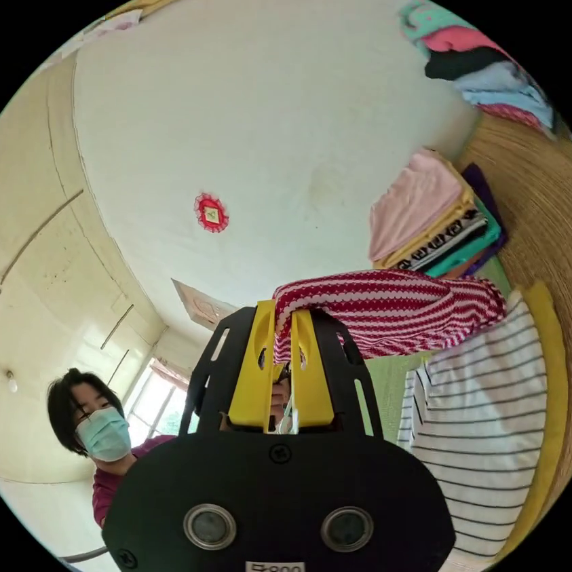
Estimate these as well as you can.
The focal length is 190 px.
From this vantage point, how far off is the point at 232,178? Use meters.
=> 0.994
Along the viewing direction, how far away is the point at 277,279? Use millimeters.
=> 1490
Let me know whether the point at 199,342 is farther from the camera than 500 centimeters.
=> no
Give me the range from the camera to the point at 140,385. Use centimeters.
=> 267.8
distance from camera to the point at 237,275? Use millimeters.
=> 1595
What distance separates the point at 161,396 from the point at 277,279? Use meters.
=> 3.231
